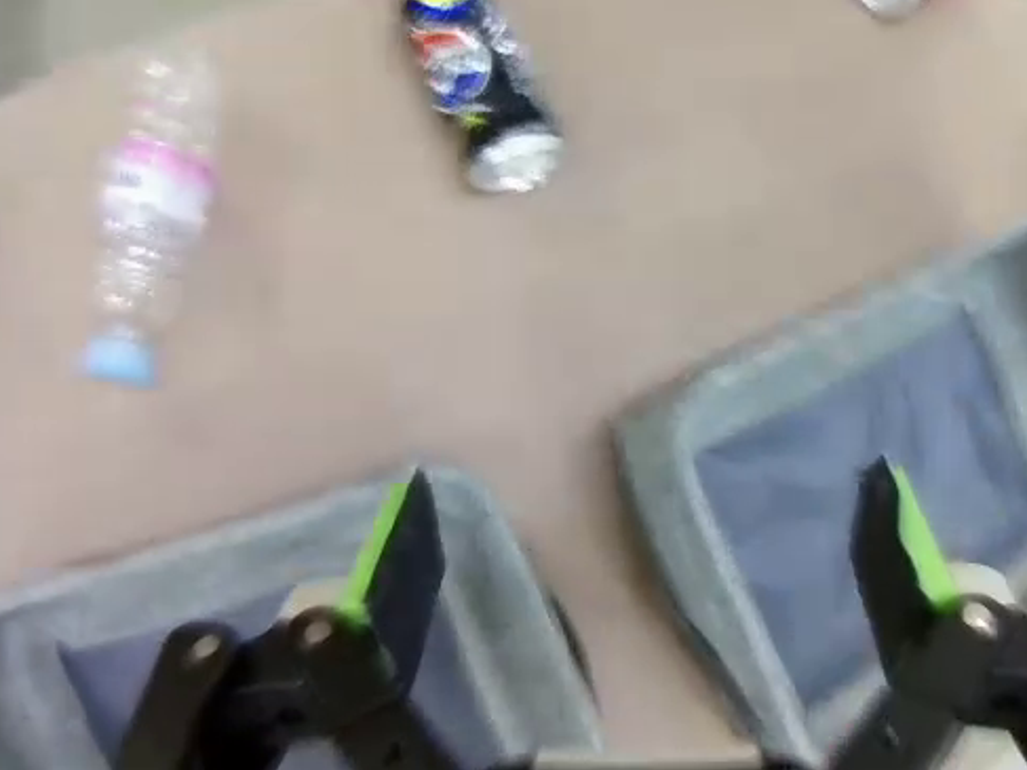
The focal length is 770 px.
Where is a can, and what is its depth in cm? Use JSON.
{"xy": [473, 60], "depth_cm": 36.6}
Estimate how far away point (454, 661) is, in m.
0.33
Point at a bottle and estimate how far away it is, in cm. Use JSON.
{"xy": [159, 169], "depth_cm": 30.8}
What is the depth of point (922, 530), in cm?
11.2
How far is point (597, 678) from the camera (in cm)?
34.9
